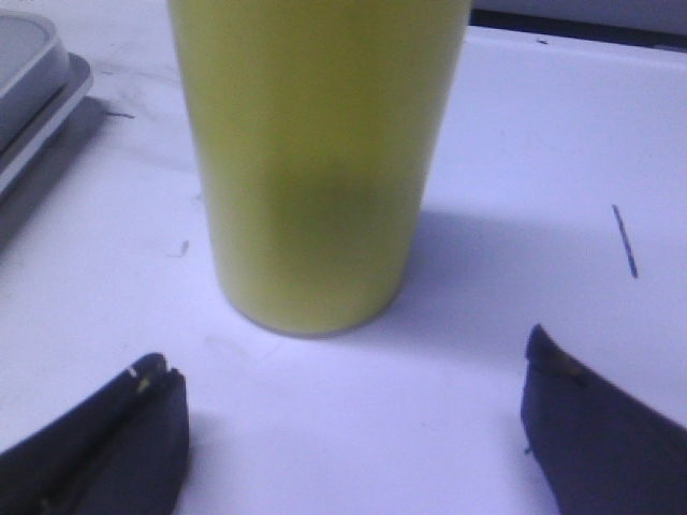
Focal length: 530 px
**Question:** What move in the plane normal to the approach direction makes the tool tip face the cup head-on? Use centimetres. Tell me briefly.
**Answer:** Adjust 0.7 cm to the left and 6.3 cm up.

